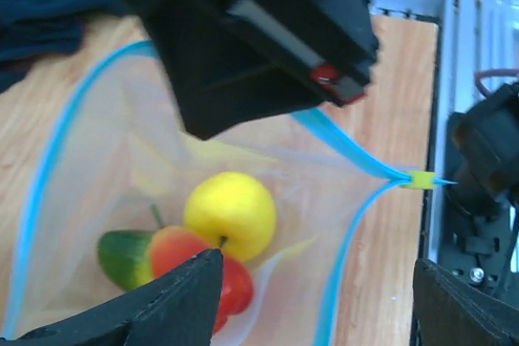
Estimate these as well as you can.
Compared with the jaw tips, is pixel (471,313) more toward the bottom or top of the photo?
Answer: Bottom.
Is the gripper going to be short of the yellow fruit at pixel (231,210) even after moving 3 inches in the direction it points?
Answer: Yes.
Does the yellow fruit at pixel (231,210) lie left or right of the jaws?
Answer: Left.
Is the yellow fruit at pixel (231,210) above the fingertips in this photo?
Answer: Yes.
